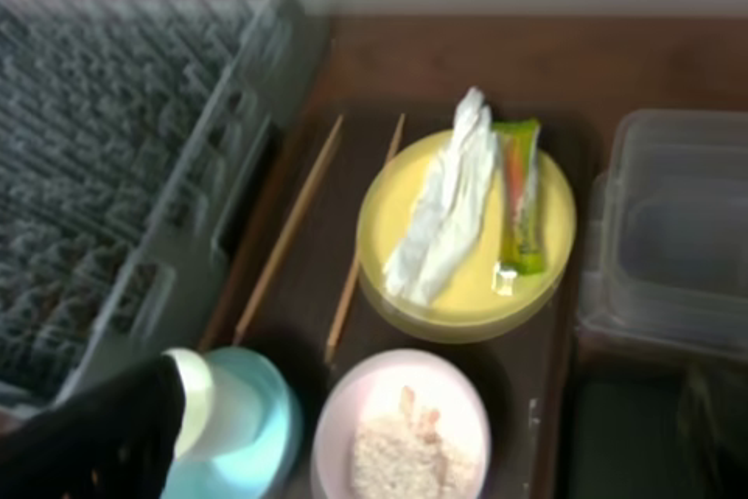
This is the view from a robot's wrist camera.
**Is a left pan the correct fix for the light blue bowl near (240, 474) being off-centre?**
yes

**Would the NumPy slice img[:, img.shape[1] // 2:] include the part of the light blue bowl near (240, 474)?**
no

